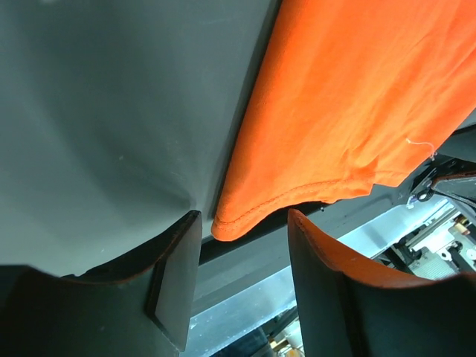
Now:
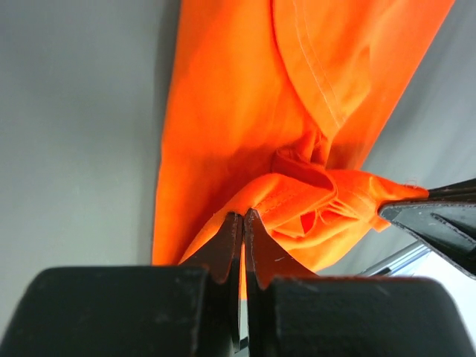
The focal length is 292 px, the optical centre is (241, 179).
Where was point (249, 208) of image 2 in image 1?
moved
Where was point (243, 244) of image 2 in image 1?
on the gripper
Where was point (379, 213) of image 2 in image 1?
moved
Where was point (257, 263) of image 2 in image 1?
on the gripper
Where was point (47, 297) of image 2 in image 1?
on the gripper
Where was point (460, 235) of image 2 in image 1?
out of view
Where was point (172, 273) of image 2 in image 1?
on the gripper
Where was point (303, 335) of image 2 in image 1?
on the gripper
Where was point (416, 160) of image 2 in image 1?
out of view
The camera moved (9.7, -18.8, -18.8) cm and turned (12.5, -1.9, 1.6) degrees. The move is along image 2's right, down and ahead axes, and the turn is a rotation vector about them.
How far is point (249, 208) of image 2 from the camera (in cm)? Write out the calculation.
In image 1: it moved, so can't triangulate
Depth by eye ≈ 14.7 cm
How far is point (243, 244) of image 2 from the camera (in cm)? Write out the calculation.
In image 1: it moves with the camera, so can't triangulate
Depth by eye ≈ 10.1 cm
